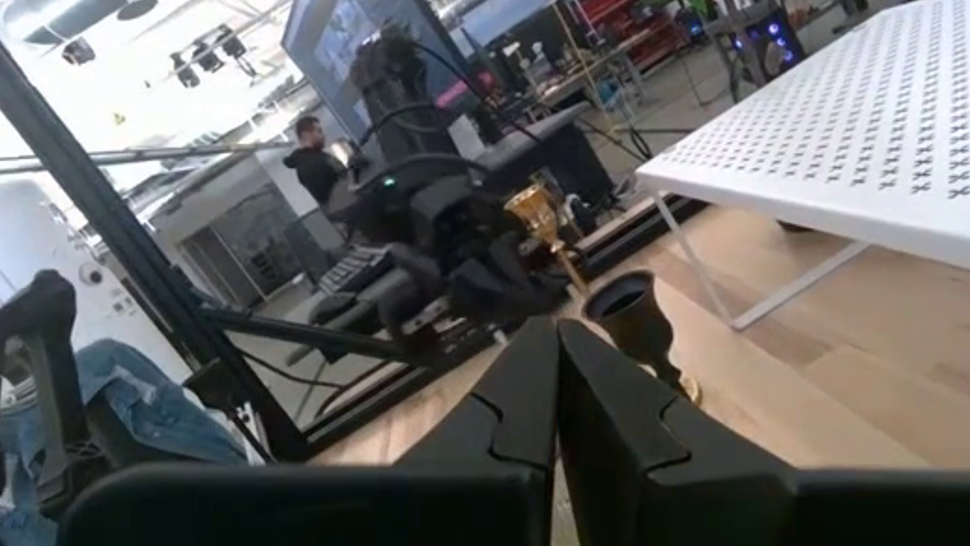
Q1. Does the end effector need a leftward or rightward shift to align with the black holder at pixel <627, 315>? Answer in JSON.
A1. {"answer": "right"}

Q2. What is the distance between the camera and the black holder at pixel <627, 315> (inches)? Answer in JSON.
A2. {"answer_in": 9.4}

